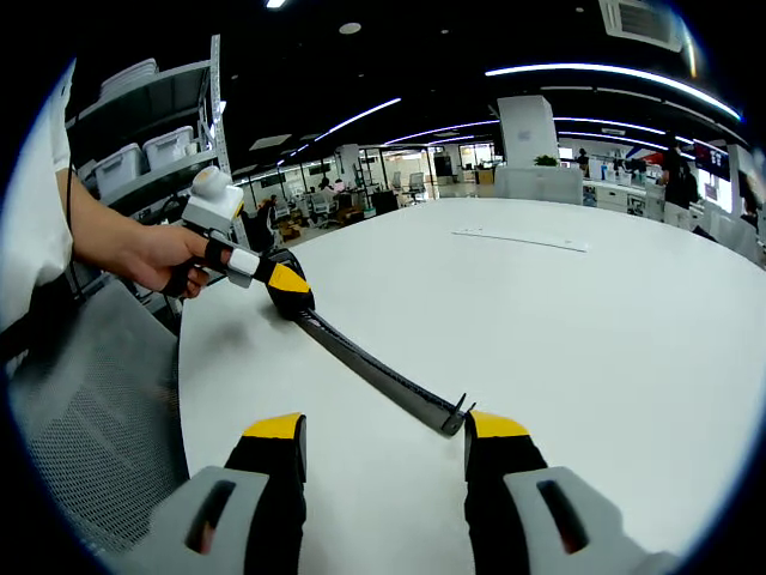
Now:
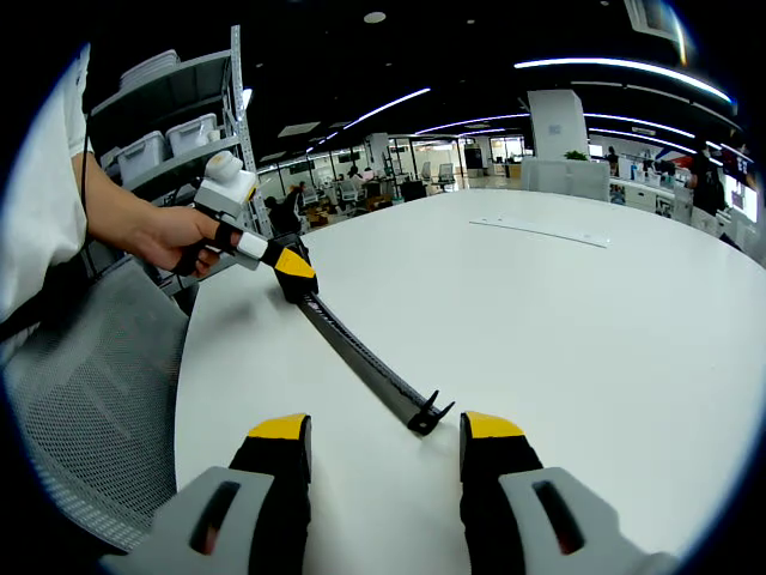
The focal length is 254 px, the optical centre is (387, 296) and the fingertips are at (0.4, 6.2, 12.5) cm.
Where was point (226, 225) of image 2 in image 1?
[216, 242]
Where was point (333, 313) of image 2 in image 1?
[335, 328]
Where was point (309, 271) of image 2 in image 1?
[304, 286]
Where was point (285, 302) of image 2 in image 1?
[281, 319]
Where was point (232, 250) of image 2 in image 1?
[223, 268]
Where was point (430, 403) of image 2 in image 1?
[458, 407]
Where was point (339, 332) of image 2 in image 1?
[347, 347]
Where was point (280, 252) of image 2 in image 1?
[273, 268]
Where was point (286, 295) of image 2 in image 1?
[281, 312]
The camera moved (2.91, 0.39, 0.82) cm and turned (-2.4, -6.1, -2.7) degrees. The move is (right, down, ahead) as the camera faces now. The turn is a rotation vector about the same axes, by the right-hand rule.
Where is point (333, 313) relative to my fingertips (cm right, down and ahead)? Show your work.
In image 1: (335, 328)
Lens distortion: small
With the camera's turn undone = (335, 328) rotated by (2.4, 6.1, 2.7) degrees = (362, 315)
Shift in x = 362 - 333 = 29 px
Pixels from centre = 362 - 387 = -25 px
Depth = (focal length * move right - pixels from centre * move ahead) / shift = (254 * 2.91 - (-25) * 0.82) / 29 = (739.14 - (-20.5)) / 29 = 759.64 / 29 = 26.2 cm
Right of the camera = (x - centre x) * depth / focal length = (333 - 387) * 26.2 / 254 = -5.6 cm
Down from the camera = (y - centre y) * depth / focal length = (313 - 296) * 26.2 / 254 = 1.8 cm
From the fingertips = (right, down, depth) - fingertips = (-5.6, 1.8, 26.2) - (0.4, 6.2, 12.5) = (-6.0, -4.4, 13.7) cm
Between the fingers? no
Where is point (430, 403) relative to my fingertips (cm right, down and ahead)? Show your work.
In image 1: (458, 407)
Lens distortion: small
With the camera's turn undone = (458, 407) rotated by (2.4, 6.1, 2.7) degrees = (481, 402)
Shift in x = 481 - 430 = 51 px
Pixels from centre = 481 - 387 = 94 px
Depth = (focal length * move right - pixels from centre * move ahead) / shift = (254 * 2.91 - 94 * 0.82) / 51 = (739.14 - 77.08) / 51 = 662.06 / 51 = 13.0 cm
Right of the camera ~ 2.4 cm
Down from the camera ~ 5.9 cm
From the fingertips = (right, down, depth) - fingertips = (2.4, 5.9, 13.0) - (0.4, 6.2, 12.5) = (2.0, -0.3, 0.5) cm
Between the fingers? maybe
